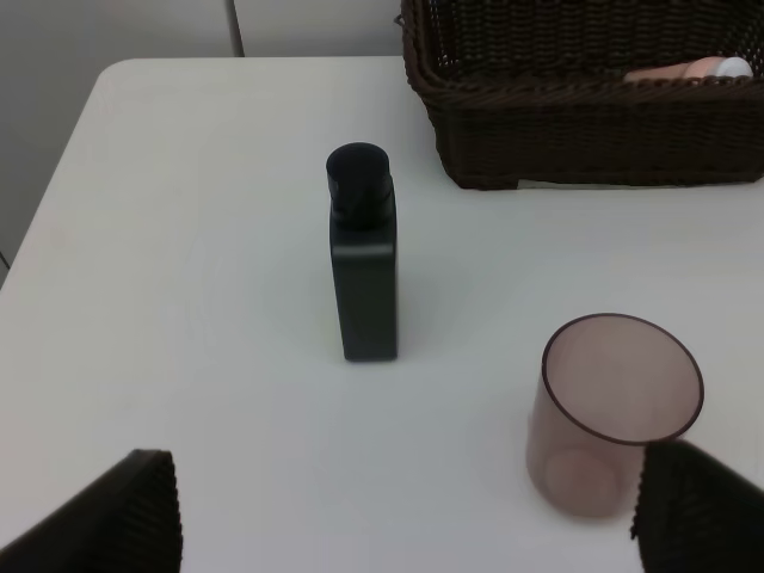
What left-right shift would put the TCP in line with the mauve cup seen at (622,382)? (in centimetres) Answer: Right: 11.0 cm.
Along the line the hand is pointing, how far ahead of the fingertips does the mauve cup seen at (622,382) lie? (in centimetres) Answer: 20.2 cm.
